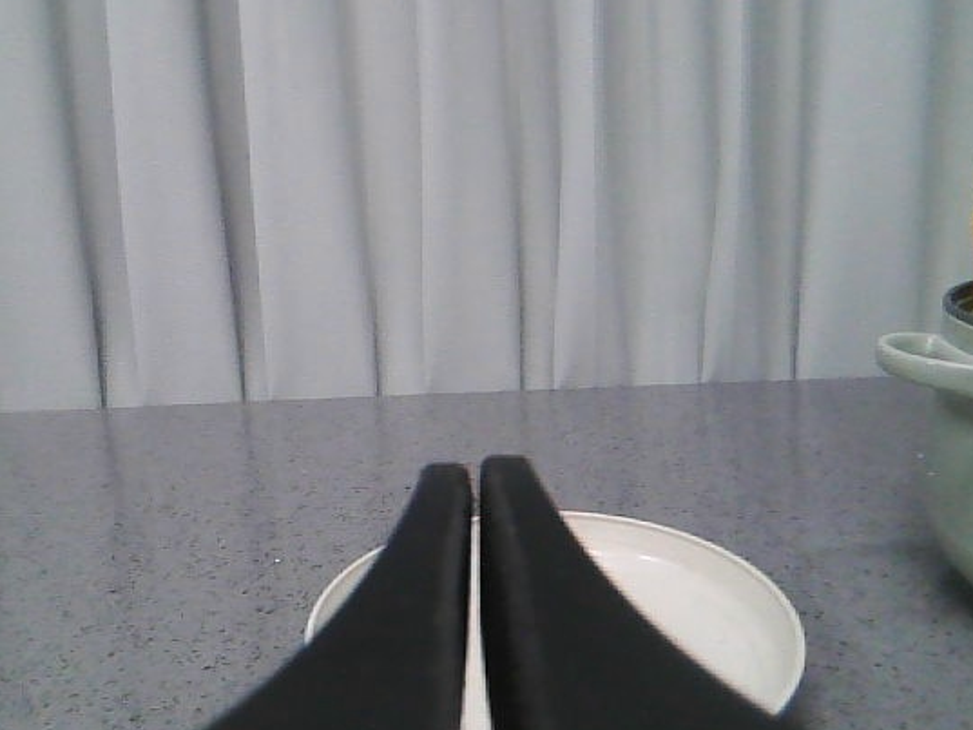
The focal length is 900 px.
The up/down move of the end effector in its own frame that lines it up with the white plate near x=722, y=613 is 0.199 metres down.
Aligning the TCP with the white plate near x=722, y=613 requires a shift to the right.
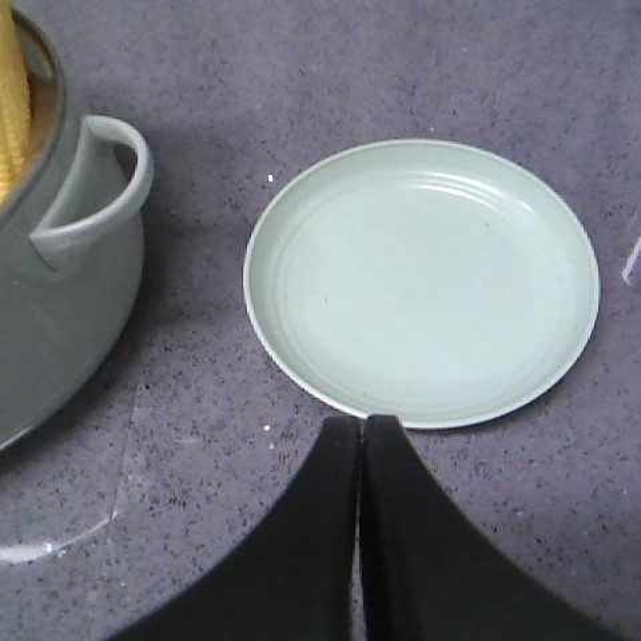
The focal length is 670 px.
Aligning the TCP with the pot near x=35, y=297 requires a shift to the left.
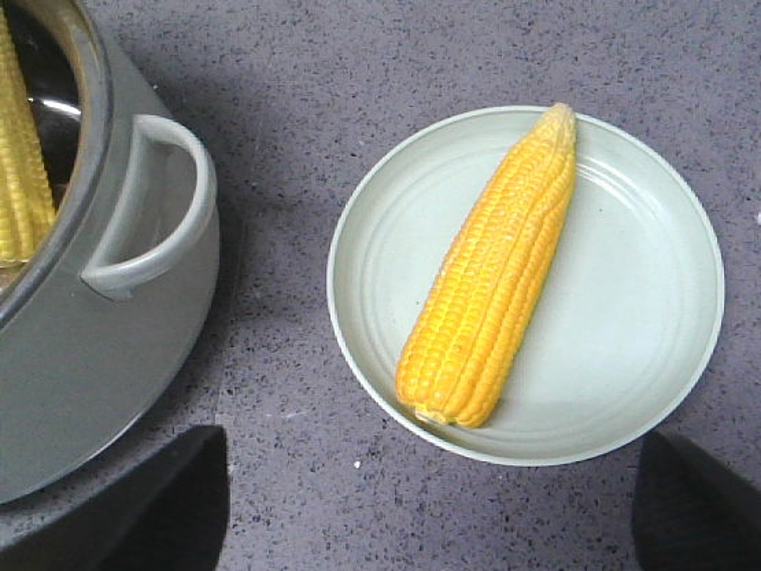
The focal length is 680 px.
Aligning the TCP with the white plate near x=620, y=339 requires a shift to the right.
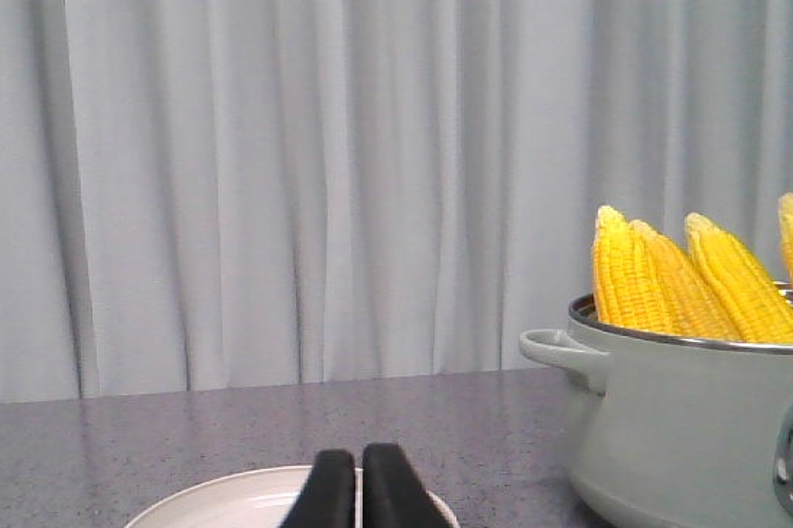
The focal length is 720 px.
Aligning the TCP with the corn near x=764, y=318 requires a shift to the right.
